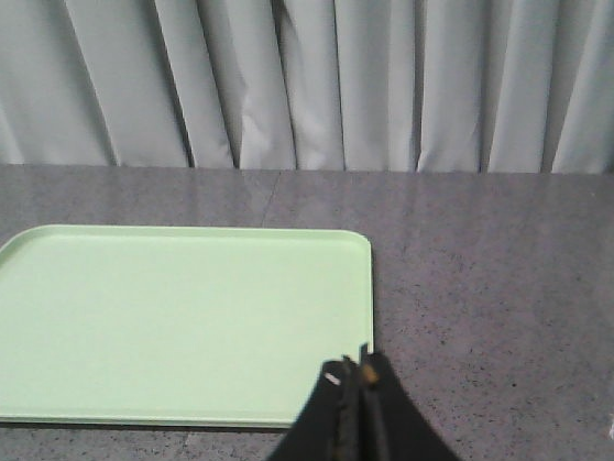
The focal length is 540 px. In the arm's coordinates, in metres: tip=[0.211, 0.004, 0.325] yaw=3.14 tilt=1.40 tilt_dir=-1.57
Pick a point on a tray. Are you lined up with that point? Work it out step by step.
Tray: pixel (131, 325)
Where the gripper would land if lowered straight down: below the picture
Error right in the picture ≈ -0.198 m
Error up in the picture ≈ 0.292 m
Picture right, in the arm's axes = (cos(yaw), sin(yaw)) = (cos(3.14), sin(3.14)) = (-1.000, 0.002)
Picture up, in the arm's axes = (-sin(yaw), cos(yaw)) = (-0.002, -1.000)
Move = error right · picture right + error up · picture up = -0.198 · (-1.000, 0.002) + 0.292 · (-0.002, -1.000) = (0.197, -0.292) m
New position = tip + move = (0.211, 0.004) + (0.197, -0.292) = (0.408, -0.288) m
Distance to move = √(0.197² + (-0.292)²) = 0.352 m
Lined up (within 0.02 m)? 0.352 ≥ 0.02, so no
